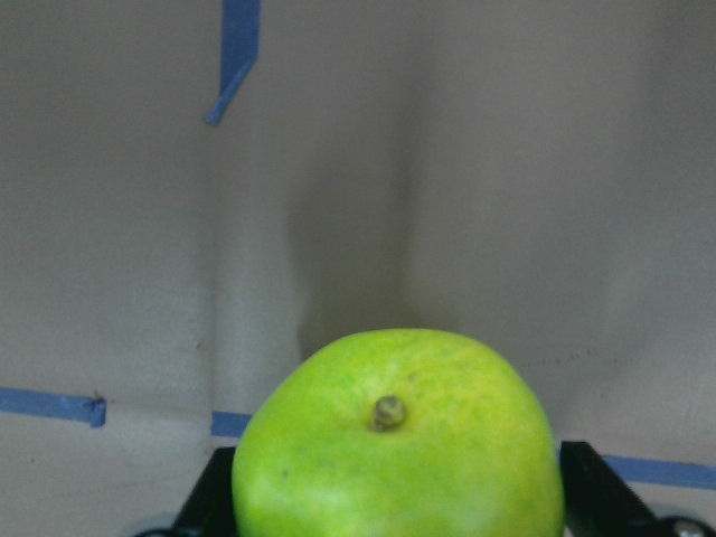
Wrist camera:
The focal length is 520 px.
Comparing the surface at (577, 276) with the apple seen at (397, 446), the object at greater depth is the surface at (577, 276).
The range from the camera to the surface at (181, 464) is 7.2 inches.
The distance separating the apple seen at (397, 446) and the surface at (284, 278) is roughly 2.5 inches.
